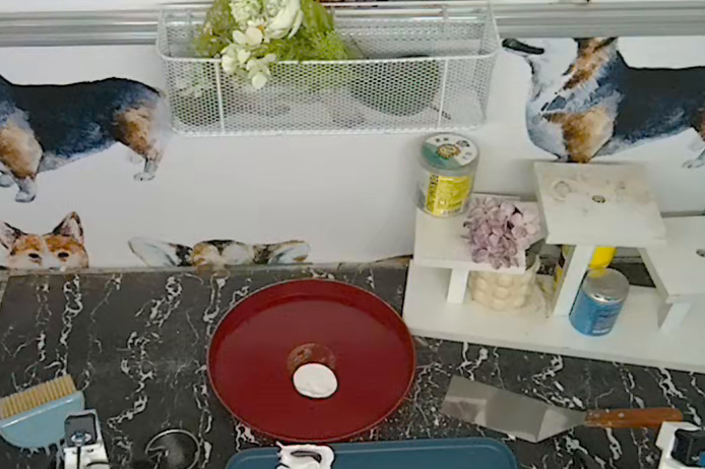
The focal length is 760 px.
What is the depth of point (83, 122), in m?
1.064
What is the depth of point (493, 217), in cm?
97.8
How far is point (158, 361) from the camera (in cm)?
112.2
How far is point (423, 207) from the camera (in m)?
1.084
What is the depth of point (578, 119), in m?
1.085
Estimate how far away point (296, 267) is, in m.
1.262
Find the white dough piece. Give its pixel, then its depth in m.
(302, 468), 0.983 m
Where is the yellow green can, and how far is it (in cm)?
(447, 163), 103.2 cm
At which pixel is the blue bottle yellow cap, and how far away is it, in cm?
(598, 302), 108.2 cm
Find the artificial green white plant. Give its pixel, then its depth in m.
(266, 15), 0.801 m
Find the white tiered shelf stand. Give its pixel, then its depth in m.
(593, 266), 1.082 m
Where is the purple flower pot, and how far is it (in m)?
(505, 238), 0.966 m
